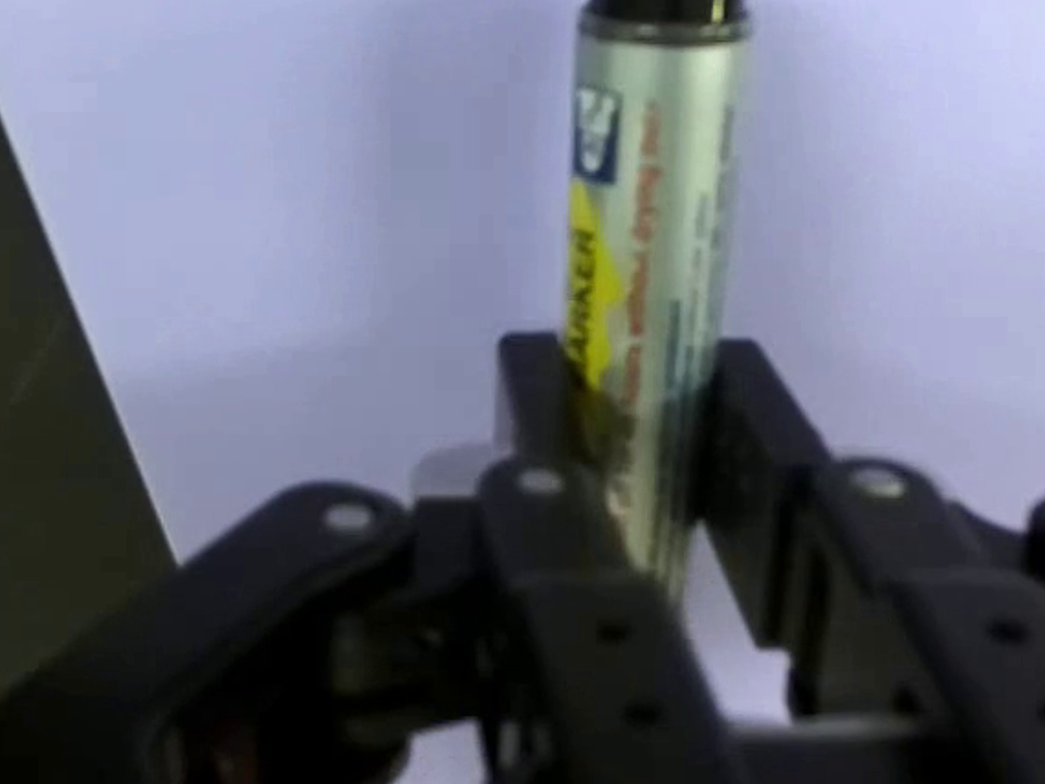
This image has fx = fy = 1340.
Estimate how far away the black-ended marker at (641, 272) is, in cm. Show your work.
True size ≈ 1.8 cm
Edges: (566, 265), (723, 280)
Apparent size = √((723 − 566)² + (280 − 265)²) = 158 px
Distance from the camera = focal length × true size ÷ apparent size = 1340 × 1.8 ÷ 158 = 15.3 cm
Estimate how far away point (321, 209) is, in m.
0.180
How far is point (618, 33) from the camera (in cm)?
14.2
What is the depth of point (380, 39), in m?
0.171
